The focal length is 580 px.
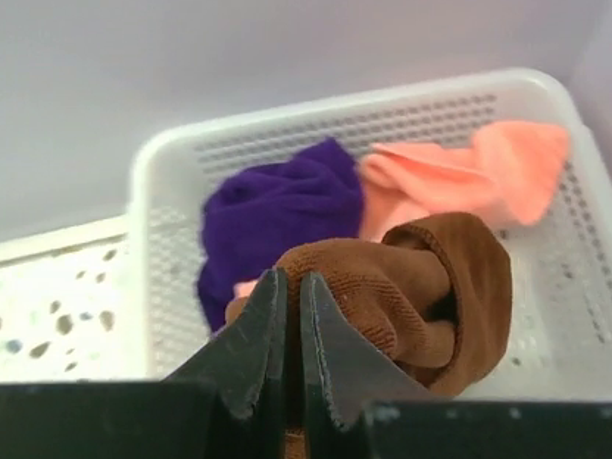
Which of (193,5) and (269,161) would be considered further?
(269,161)

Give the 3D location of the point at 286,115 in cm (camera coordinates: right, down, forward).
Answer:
(-1.6, -9.1, 46.0)

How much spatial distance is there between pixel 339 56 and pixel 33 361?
1.237 feet

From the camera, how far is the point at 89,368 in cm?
51.0

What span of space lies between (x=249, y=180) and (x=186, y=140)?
2.38 inches

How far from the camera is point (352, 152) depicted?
1.553ft

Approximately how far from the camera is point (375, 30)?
0.414m

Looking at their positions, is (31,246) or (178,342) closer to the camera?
(178,342)

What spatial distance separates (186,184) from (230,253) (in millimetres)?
75

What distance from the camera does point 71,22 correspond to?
35.5cm

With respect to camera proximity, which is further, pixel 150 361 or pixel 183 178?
pixel 183 178

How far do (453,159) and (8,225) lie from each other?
1.386 ft

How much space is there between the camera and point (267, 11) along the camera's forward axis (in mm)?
378

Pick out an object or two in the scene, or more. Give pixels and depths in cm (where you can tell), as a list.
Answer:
- salmon pink towel (481,171): 44.2 cm
- rust brown towel (421,287)
- deep purple towel (267,215): 44.9 cm

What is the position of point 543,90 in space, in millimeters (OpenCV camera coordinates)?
(188, -110, 455)

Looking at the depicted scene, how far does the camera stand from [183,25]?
0.375m

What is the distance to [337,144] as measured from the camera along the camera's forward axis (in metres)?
0.458

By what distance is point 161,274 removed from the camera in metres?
0.440
